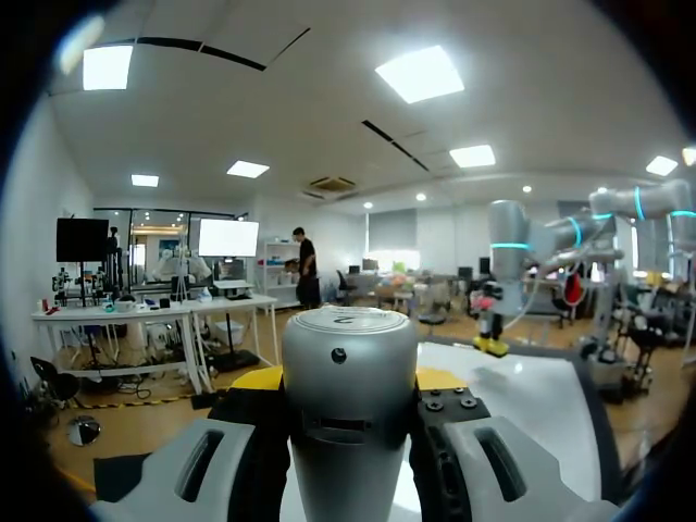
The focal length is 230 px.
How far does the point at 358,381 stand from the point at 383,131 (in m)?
2.913

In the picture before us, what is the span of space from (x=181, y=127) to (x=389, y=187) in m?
3.865

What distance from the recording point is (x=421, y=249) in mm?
5091

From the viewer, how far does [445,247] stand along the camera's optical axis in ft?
15.631

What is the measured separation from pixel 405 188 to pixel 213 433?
4673 mm

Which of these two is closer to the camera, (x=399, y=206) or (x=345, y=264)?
(x=399, y=206)

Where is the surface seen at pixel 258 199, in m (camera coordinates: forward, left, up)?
(4.608, 2.088, 1.534)

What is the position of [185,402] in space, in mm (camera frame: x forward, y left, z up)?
(1208, 1307, -1042)

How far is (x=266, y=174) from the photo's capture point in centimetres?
359.3

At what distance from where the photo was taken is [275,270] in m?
4.681

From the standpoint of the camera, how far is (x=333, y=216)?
574.1cm

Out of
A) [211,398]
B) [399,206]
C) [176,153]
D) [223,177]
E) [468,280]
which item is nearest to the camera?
[211,398]

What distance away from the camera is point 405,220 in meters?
5.323

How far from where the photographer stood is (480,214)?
4.286 m

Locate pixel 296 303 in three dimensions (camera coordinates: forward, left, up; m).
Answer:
(4.873, 1.236, -0.754)

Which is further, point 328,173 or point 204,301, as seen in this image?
point 328,173

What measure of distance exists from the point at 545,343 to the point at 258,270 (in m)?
4.846

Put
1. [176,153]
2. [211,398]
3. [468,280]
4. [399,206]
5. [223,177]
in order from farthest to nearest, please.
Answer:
1. [399,206]
2. [468,280]
3. [223,177]
4. [176,153]
5. [211,398]

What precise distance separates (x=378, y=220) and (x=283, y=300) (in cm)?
305.0

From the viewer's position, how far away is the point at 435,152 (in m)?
2.859

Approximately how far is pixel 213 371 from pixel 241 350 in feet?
1.767

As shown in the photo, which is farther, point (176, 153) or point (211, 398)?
point (176, 153)

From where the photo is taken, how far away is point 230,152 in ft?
8.663
